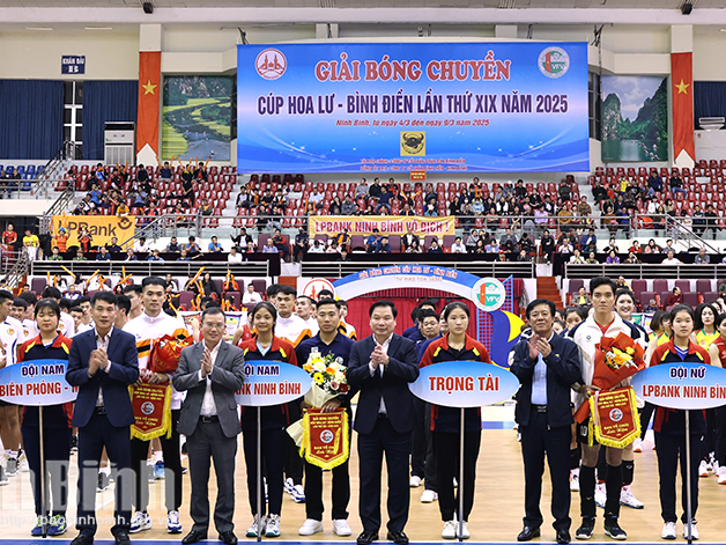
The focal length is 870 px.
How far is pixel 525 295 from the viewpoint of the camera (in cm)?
1951

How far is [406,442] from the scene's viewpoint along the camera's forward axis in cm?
627

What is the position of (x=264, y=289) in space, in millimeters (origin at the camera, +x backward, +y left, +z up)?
(-20159, 2257, -396)

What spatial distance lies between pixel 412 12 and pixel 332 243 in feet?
37.1

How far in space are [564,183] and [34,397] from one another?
75.8 ft

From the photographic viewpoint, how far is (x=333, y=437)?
6.25 metres

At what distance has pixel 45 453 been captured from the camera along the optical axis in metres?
6.44

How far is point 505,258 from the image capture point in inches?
830

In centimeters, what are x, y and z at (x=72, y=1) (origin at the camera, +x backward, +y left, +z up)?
(-2983, 977, 912)

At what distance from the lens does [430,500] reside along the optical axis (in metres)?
7.79

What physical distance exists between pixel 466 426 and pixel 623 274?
14.9 meters

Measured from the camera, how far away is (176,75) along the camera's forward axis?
31.3 m

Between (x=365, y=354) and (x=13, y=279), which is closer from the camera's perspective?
(x=365, y=354)

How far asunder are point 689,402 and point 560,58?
23.8 metres

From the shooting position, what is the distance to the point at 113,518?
22.5ft

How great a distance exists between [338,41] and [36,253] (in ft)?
39.7

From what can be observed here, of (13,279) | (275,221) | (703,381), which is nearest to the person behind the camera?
(703,381)

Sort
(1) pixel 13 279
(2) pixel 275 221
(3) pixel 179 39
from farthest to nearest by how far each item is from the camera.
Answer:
(3) pixel 179 39
(2) pixel 275 221
(1) pixel 13 279

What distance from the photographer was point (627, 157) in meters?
30.4

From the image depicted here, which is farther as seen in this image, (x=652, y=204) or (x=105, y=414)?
(x=652, y=204)

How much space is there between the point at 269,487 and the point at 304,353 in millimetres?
1026

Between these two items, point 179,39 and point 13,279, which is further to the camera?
point 179,39

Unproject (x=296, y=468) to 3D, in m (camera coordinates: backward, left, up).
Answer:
(-7.37, 0.55, -1.64)
